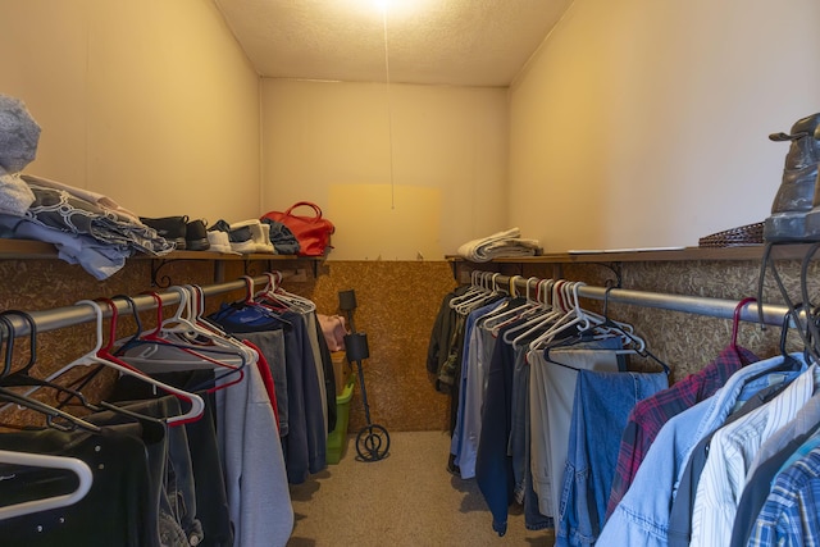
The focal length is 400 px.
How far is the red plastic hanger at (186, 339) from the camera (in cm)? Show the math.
Endpoints: (174, 288), (255, 364)
True span ≈ 28.8 cm
Span in the image = sqrt((255 - 174)^2 + (364 - 288)^2) = 111 px
Depth = focal length * true span / span in the image = 400 * 28.8 / 111 = 103.8 cm
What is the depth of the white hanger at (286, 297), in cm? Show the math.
Endpoints: (258, 291), (315, 311)
True span ≈ 28.3 cm
Span in the image = sqrt((315 - 258)^2 + (311 - 291)^2) = 60 px
Depth = focal length * true span / span in the image = 400 * 28.3 / 60 = 188.7 cm
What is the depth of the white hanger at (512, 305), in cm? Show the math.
Endpoints: (532, 277), (495, 336)
True span ≈ 28.4 cm
Span in the image = sqrt((532 - 495)^2 + (336 - 277)^2) = 70 px
Depth = focal length * true span / span in the image = 400 * 28.4 / 70 = 162.3 cm
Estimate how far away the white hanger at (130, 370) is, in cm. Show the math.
Endpoints: (64, 366), (201, 416)
True span ≈ 28.3 cm
Span in the image = sqrt((201 - 64)^2 + (416 - 366)^2) = 146 px
Depth = focal length * true span / span in the image = 400 * 28.3 / 146 = 77.5 cm
